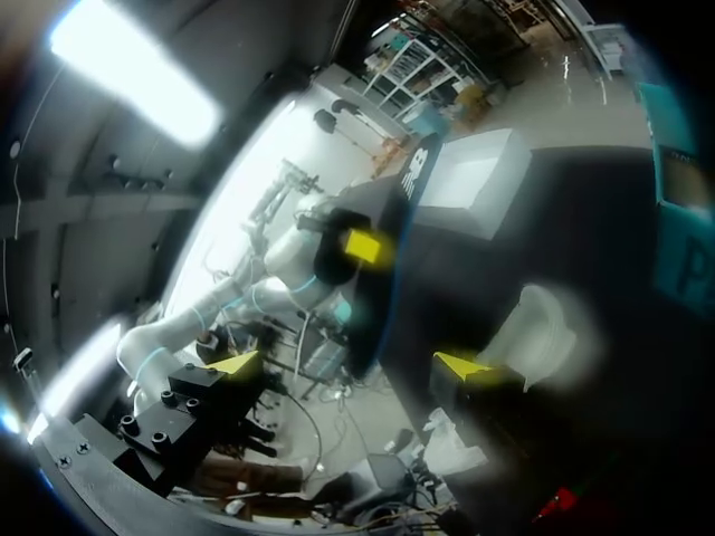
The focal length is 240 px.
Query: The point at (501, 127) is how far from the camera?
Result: 6.2 ft.
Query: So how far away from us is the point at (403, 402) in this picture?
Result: 1.4 ft.
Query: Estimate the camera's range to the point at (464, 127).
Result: 7.8 ft.
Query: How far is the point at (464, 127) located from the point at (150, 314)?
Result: 16.9 ft.
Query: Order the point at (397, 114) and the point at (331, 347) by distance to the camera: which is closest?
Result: The point at (331, 347).
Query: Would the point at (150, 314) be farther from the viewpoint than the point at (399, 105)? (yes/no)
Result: No.
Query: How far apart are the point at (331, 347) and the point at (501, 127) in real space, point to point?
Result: 9.6 ft.
